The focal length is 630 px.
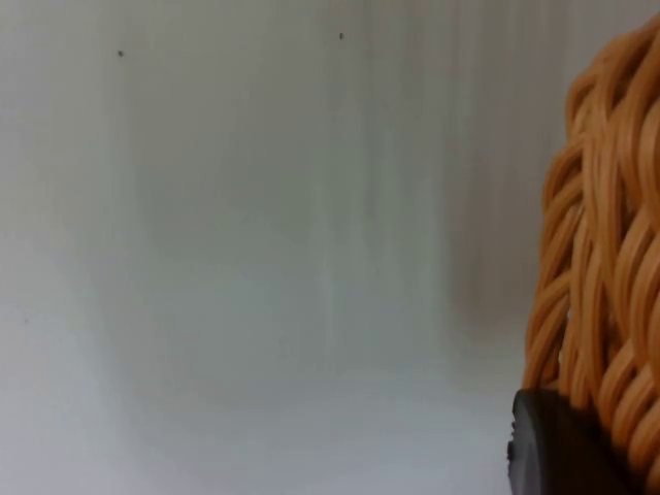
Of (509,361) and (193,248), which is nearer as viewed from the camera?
(193,248)

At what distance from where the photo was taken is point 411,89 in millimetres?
182

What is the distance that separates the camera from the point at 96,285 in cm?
15.7

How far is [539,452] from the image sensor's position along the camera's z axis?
116mm

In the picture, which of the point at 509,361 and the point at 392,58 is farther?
the point at 509,361

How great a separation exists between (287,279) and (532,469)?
0.295 feet

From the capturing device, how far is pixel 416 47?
0.18 meters

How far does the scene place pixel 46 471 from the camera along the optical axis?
166 mm

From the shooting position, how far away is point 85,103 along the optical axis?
0.473 ft

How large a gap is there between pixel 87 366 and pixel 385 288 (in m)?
0.09

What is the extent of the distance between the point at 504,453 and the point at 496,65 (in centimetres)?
14.9

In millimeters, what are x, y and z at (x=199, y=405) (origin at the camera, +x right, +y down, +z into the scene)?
(-38, 42, 181)

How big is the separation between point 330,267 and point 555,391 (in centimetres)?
7.4

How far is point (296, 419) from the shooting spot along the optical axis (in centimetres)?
19.9

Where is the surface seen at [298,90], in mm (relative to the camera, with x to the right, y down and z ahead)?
(-9, -44, 166)

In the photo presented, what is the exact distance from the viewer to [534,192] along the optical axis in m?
0.22

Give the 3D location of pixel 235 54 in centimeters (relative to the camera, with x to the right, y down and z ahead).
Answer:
(-2.4, -5.0, 15.6)

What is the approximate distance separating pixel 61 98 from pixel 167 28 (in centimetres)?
2.9

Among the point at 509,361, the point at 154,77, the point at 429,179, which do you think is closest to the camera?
the point at 154,77

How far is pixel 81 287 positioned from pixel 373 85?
0.09 meters

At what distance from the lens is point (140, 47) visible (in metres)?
0.15

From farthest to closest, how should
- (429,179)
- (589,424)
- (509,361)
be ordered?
(509,361)
(429,179)
(589,424)
